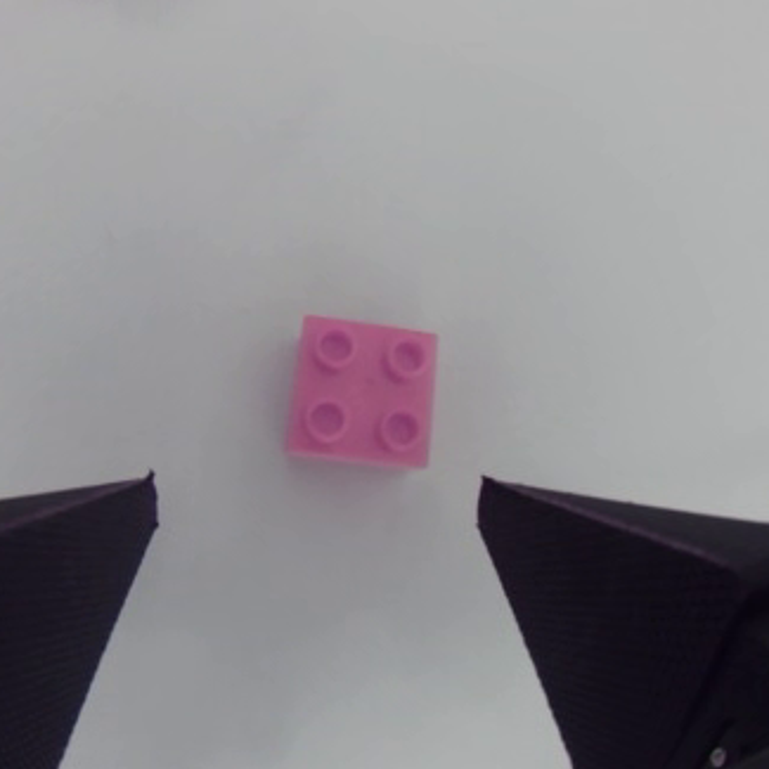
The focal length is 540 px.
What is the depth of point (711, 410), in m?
0.144
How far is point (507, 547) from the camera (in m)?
0.092
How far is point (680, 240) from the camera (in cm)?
16.0
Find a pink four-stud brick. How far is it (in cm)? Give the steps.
Position in the image: (363, 377)
Opposite edges: (293, 384), (432, 402)
Apparent size = sqrt((432 - 293)^2 + (402 - 384)^2) = 140 px
Actual size ≈ 3.0 cm
Depth = focal length * actual size / apparent size = 540 * 3.0 / 140 = 11.6 cm
